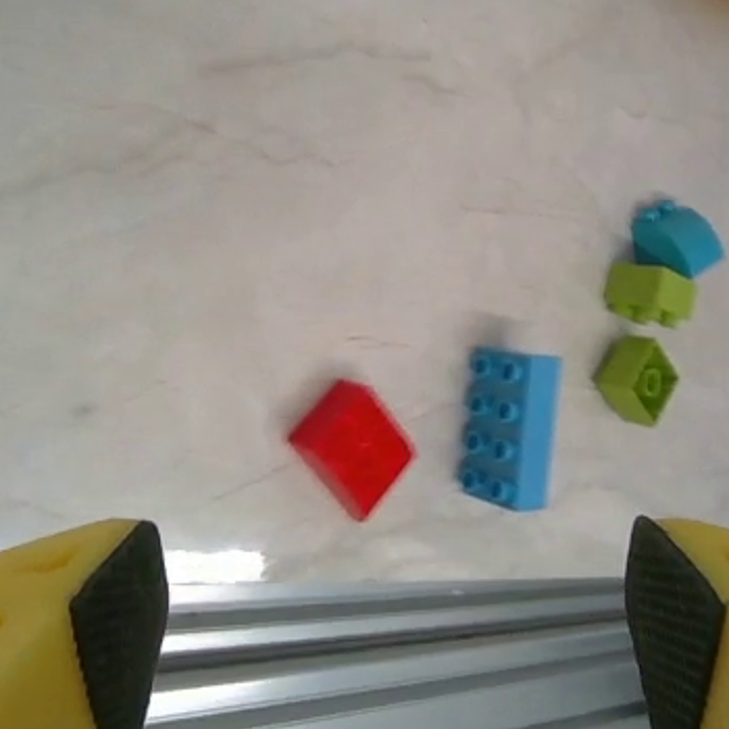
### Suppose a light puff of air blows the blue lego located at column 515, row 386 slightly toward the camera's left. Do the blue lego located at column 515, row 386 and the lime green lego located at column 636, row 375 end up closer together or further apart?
Further apart.

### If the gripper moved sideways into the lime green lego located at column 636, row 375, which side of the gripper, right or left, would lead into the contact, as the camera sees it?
Right.

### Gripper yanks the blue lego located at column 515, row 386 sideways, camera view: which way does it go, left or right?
Left.

